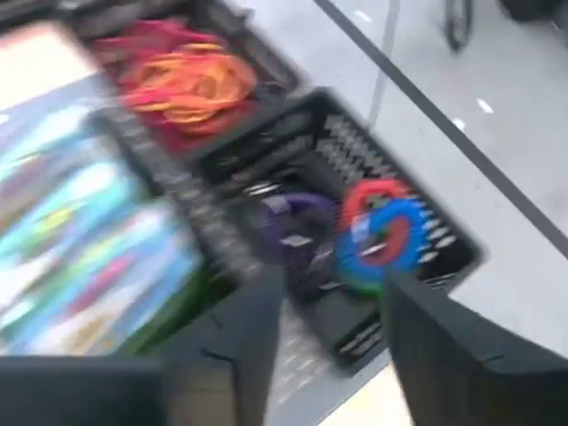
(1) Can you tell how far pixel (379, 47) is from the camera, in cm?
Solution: It's roughly 168.8cm from the lens.
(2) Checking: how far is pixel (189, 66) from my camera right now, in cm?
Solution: 30.0cm or so.
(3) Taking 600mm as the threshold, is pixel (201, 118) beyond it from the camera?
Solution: no
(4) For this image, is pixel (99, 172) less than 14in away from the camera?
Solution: yes
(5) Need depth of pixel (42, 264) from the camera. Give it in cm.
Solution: I'd say 15.1cm.
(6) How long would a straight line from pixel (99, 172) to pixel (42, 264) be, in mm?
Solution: Roughly 43mm in a straight line.
